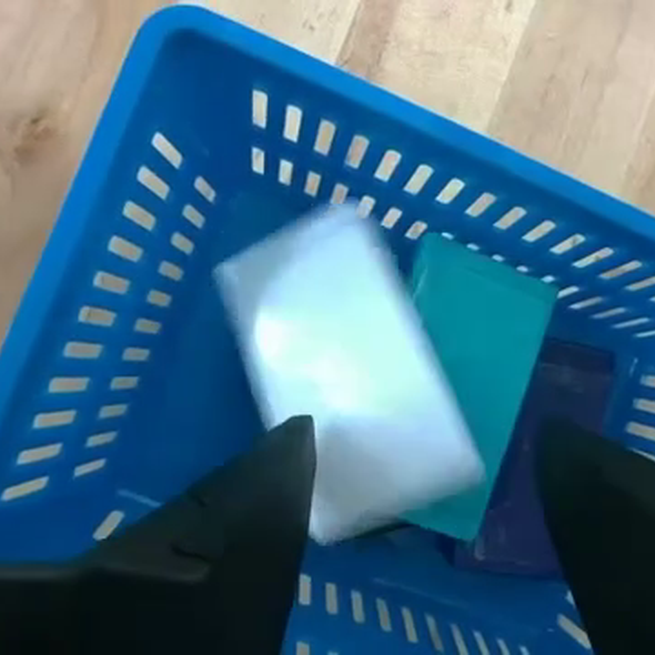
The blue basket near 60,346 sideways from the fingers: how far? Tell me briefly.
Around 2.6 inches left.
The navy block near 521,506 sideways from the fingers: how far? Tell me briefly.
Around 1.1 inches right.
The teal block near 488,355 sideways from the fingers: how far? Tell me briefly.
Around 0.6 inches right.
The white block near 341,393 sideways from the fingers: how far? Tell me briefly.
Around 0.7 inches left.
